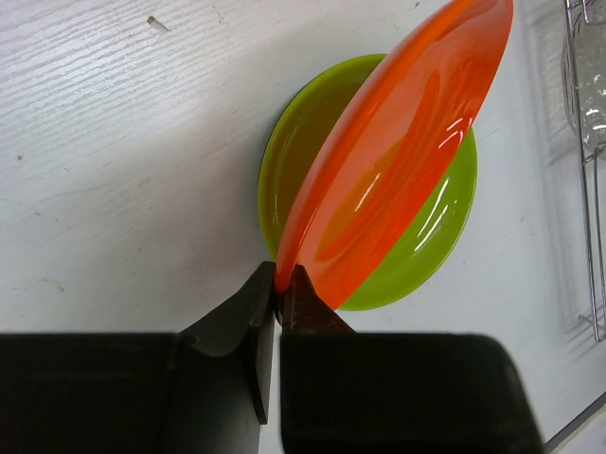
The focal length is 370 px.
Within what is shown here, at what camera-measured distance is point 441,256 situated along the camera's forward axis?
9.95 inches

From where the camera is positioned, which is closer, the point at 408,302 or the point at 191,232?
the point at 191,232

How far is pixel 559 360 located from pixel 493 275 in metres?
0.167

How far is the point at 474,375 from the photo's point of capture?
0.031 m

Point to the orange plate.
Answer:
(398,161)

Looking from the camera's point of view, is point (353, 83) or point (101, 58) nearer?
point (101, 58)

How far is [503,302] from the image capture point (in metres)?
0.326

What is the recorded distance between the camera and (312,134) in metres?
0.194

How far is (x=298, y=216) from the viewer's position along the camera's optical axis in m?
0.114

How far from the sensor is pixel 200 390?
49 mm

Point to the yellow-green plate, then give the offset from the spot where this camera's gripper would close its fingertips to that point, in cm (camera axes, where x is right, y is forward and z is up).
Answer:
(431, 232), offset (9.7, 10.2, 1.6)

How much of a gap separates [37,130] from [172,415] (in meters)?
0.177

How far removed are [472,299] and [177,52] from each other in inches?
11.13

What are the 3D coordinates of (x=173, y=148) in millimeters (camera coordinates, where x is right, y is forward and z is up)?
(-63, 191, 43)

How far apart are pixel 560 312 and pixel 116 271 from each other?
399 millimetres

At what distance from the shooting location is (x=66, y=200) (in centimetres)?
17.9

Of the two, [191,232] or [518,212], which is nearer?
[191,232]

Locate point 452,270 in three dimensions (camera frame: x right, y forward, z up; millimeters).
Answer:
(123, 292, -32)

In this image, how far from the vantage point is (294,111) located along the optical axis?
0.596 feet
